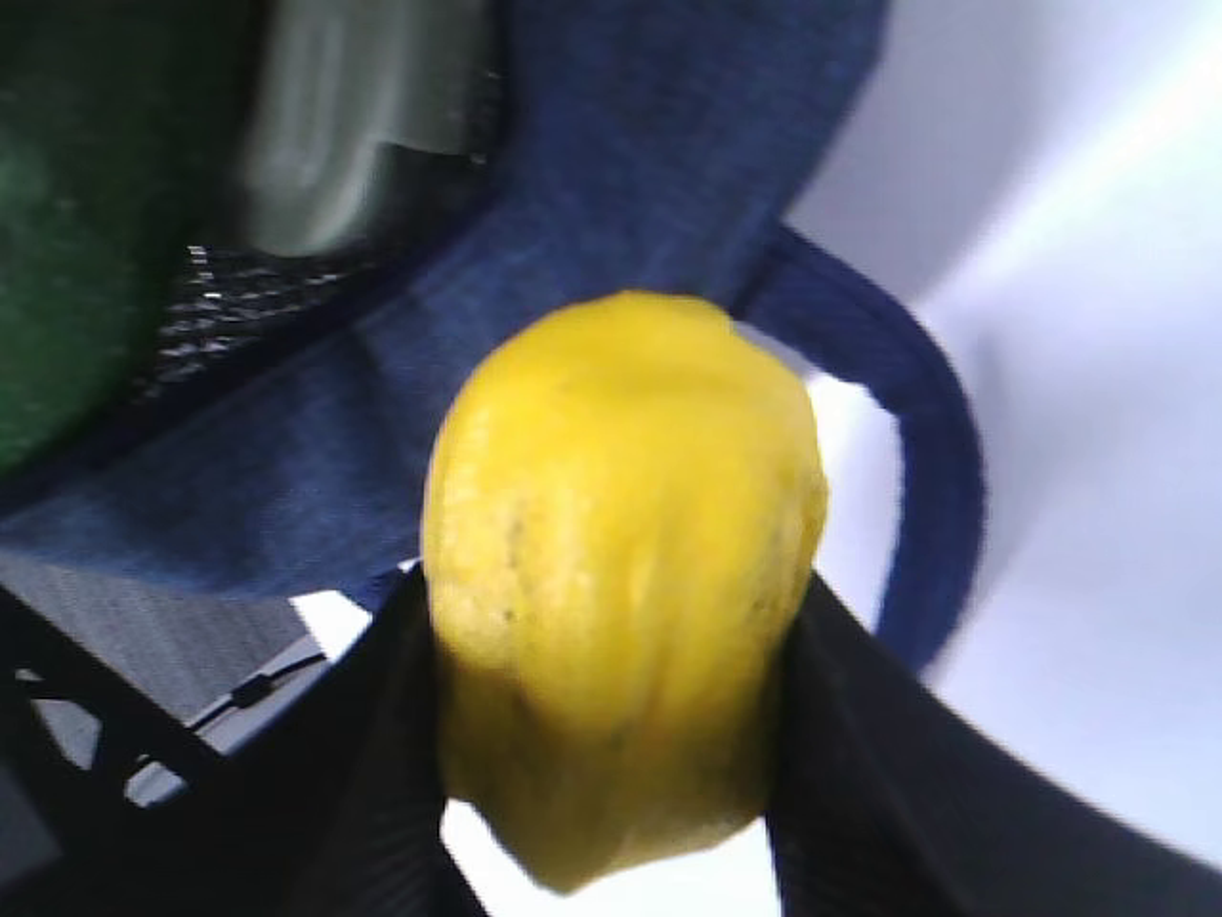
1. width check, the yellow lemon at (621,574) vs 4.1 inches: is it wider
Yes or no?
No
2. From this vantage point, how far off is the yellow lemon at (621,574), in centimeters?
Around 9.3 centimeters
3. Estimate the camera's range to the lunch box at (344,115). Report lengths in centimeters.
Around 15.2 centimeters
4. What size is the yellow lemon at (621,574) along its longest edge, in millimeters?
Around 64 millimeters
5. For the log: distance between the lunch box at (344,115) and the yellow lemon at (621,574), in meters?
Around 0.098 meters
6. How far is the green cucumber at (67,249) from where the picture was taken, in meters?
Around 0.135 meters
